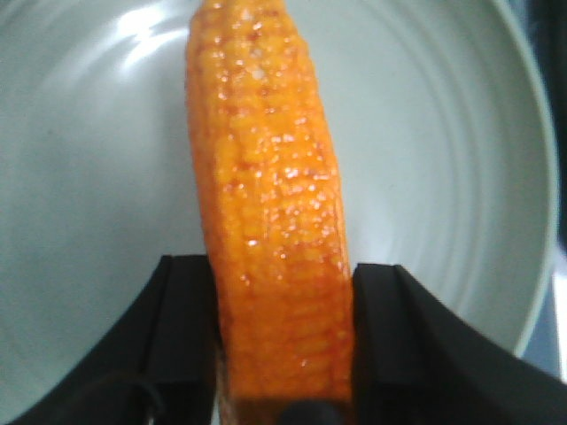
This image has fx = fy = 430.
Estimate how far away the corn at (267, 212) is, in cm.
10.1
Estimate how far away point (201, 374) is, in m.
0.077
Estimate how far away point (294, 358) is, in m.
0.095
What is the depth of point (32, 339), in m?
0.133
